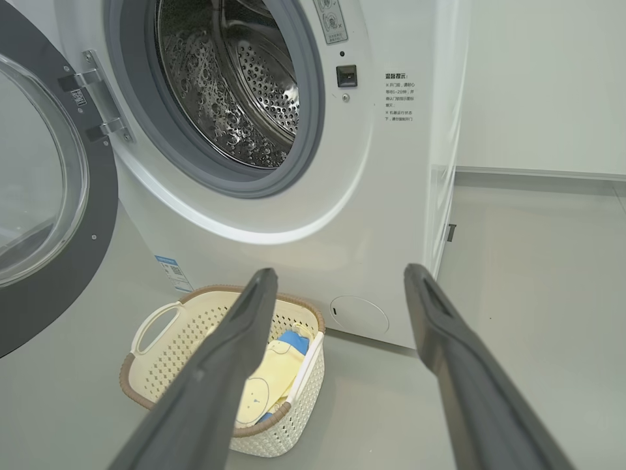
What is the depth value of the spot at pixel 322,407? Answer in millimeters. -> Somewhere near 524 mm.
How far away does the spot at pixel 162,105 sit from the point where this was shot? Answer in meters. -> I'd say 0.517 m.
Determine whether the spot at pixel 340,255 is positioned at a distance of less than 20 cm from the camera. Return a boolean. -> False
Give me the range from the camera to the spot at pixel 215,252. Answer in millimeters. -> About 612 mm from the camera.
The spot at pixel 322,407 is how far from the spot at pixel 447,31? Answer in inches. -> 21.0 in
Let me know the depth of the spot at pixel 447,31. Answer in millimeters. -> The camera is 284 mm from the spot at pixel 447,31.
